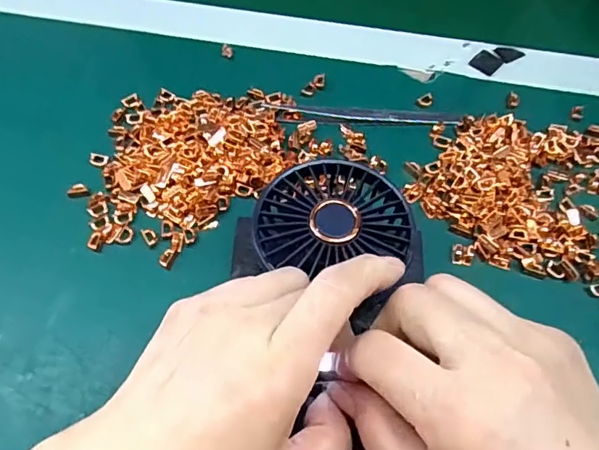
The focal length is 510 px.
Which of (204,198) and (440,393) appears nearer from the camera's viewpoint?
(440,393)

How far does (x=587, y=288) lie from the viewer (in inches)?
12.39

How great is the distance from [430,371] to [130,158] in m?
0.251

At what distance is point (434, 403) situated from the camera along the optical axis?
0.164m

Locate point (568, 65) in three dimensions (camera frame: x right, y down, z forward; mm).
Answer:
(216, -127, 405)

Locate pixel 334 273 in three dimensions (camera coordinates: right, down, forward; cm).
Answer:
(1.3, 1.8, 19.1)

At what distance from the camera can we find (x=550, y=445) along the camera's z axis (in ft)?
0.521

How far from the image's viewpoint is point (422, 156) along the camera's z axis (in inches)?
14.11

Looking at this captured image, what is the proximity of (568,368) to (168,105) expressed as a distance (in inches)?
11.90

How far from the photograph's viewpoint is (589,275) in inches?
12.51

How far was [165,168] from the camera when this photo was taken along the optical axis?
335 millimetres

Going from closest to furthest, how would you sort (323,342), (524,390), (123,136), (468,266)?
(524,390), (323,342), (468,266), (123,136)

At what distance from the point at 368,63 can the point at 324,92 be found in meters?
0.050

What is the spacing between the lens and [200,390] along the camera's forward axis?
180 mm

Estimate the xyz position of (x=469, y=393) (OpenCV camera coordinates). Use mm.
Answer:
(54, 53, 160)

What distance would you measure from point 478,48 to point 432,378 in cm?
33.4

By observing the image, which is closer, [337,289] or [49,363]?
[337,289]

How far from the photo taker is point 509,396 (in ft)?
0.521

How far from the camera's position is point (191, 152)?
33.9 cm

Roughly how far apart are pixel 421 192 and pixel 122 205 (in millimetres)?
197

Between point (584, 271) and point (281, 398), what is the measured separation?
0.237 meters

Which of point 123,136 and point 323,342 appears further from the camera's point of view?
point 123,136

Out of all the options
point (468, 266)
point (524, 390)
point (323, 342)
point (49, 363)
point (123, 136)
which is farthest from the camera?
point (123, 136)
